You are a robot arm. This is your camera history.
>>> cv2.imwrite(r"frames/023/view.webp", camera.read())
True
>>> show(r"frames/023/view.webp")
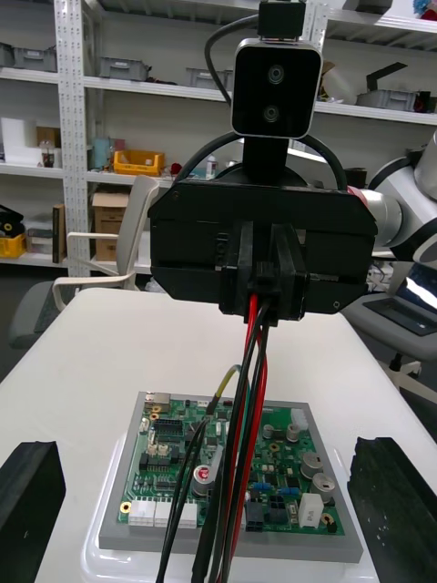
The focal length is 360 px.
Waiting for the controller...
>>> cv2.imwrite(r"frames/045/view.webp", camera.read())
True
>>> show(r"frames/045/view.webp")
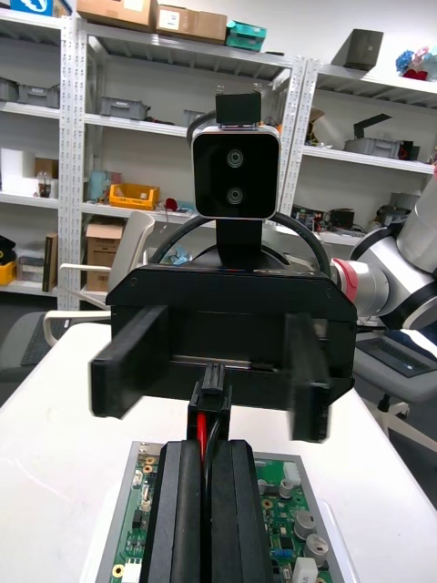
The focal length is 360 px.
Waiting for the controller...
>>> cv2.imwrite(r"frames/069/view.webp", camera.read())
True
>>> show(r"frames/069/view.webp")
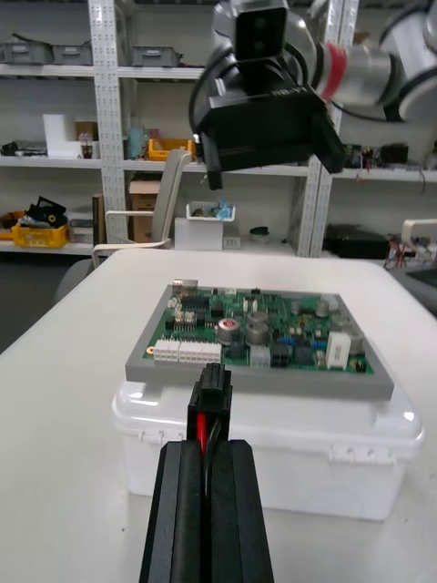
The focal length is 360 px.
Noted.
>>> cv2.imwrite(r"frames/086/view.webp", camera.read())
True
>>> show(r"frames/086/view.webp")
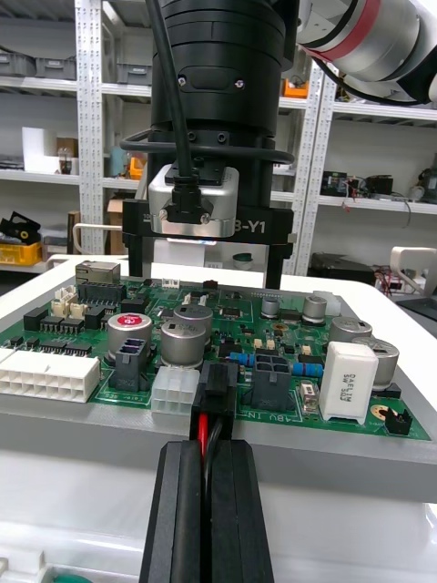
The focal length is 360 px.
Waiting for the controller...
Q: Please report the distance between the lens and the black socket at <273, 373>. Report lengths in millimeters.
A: 129 millimetres
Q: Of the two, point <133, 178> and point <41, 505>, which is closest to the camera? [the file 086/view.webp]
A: Point <41, 505>
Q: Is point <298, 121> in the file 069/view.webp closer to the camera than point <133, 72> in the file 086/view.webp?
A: Yes
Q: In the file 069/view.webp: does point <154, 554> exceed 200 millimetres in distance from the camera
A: No
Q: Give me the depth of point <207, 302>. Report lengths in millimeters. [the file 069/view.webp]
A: 360 millimetres
